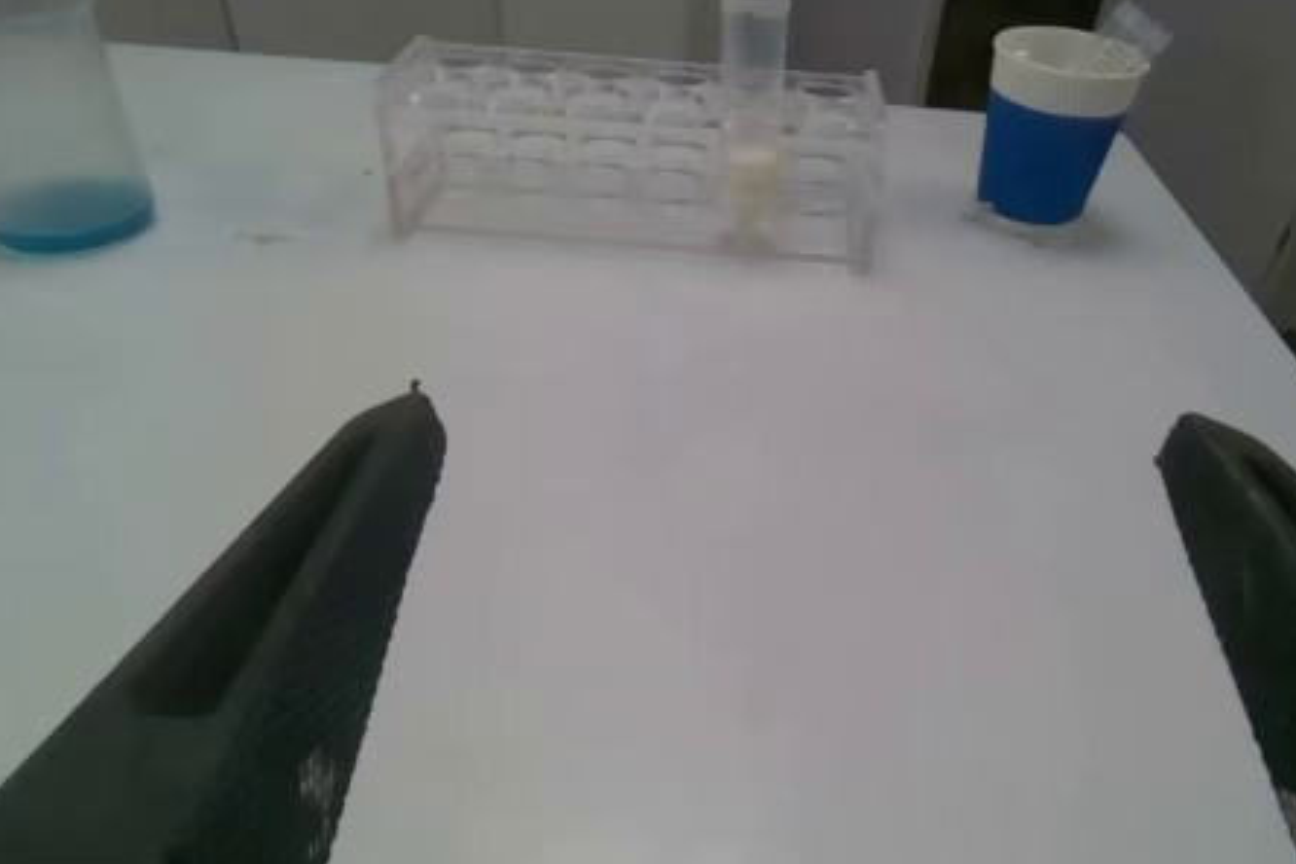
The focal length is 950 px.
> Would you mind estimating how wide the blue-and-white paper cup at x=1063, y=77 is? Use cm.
Roughly 6.2 centimeters.
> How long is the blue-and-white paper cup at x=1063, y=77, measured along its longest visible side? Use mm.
Roughly 101 millimeters.
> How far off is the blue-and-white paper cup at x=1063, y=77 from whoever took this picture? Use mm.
Roughly 454 millimeters.
